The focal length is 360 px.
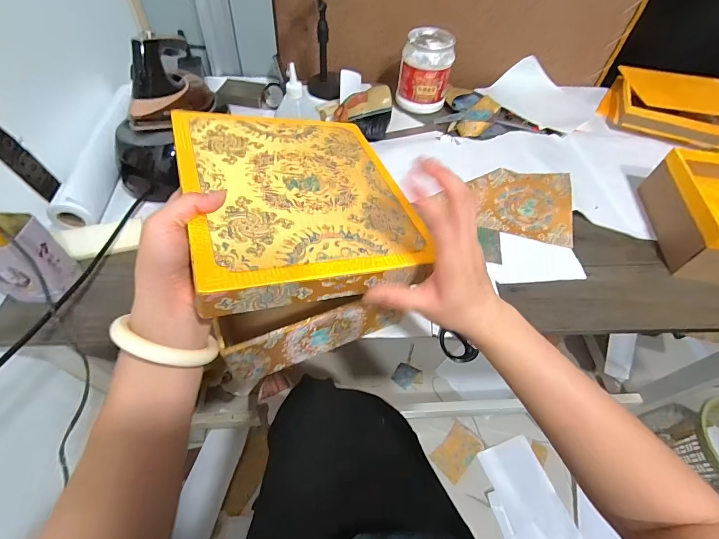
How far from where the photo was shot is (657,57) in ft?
3.476

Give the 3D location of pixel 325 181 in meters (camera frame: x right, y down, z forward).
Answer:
(-0.036, -0.093, 0.374)

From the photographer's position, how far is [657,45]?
3.429ft

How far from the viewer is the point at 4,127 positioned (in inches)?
19.36

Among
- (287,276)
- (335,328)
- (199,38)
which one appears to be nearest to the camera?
(287,276)

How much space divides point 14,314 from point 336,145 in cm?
48.0

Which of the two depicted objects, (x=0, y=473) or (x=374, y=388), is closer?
(x=0, y=473)

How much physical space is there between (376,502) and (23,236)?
546 millimetres

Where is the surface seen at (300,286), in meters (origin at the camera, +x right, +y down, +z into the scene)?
(-0.049, 0.014, 0.290)

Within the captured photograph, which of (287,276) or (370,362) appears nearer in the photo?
(287,276)

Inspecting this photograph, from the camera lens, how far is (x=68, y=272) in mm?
485

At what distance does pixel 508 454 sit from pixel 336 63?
3.838 feet

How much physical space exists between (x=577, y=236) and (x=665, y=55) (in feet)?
2.916

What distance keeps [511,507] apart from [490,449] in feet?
0.497

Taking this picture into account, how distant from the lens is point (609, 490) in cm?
29.8

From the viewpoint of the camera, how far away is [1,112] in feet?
1.591

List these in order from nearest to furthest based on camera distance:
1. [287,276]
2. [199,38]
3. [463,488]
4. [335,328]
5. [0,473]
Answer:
[287,276] → [335,328] → [0,473] → [199,38] → [463,488]

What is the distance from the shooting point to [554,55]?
2.858 feet

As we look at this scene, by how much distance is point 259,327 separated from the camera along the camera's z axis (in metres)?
0.481

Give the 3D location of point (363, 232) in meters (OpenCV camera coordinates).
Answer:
(0.004, -0.035, 0.336)

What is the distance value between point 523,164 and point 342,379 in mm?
805

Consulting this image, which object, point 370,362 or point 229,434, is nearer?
point 229,434

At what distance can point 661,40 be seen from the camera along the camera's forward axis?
40.60 inches
